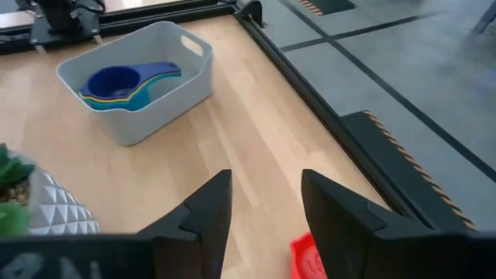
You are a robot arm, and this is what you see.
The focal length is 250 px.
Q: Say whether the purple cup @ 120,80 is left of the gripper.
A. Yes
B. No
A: A
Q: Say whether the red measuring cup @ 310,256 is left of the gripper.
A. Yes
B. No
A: B
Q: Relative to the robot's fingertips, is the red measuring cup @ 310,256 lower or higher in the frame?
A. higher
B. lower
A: B
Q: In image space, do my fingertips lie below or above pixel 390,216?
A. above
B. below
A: A
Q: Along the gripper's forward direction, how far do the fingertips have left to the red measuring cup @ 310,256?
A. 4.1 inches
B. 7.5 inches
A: A
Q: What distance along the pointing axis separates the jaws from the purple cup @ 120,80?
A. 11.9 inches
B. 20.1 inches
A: A
